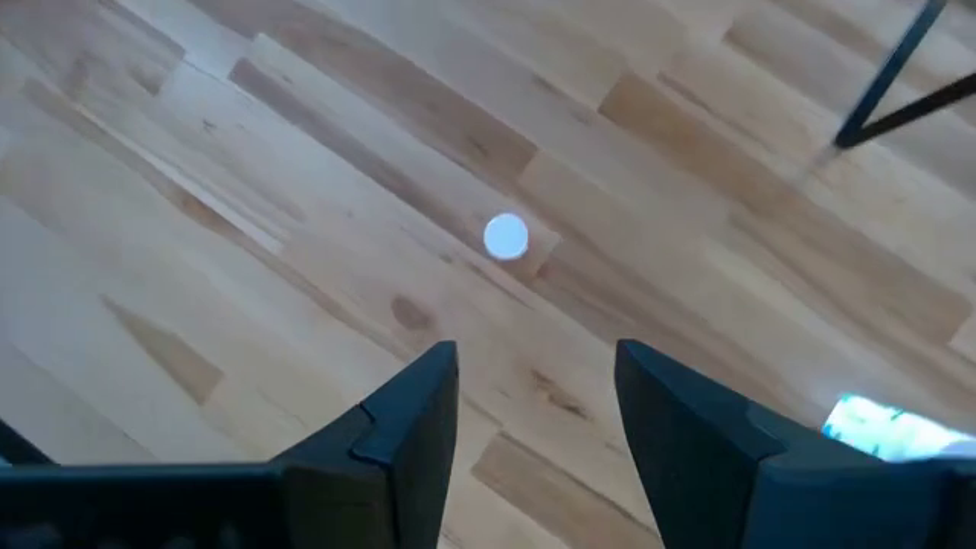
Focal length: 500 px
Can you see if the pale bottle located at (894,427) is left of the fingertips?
No
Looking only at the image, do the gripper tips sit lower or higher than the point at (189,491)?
Higher
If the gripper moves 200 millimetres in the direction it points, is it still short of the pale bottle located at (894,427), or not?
No
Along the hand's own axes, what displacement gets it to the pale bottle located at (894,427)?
Right by 217 millimetres, down by 124 millimetres, forward by 137 millimetres
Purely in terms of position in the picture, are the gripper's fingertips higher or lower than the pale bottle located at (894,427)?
Higher
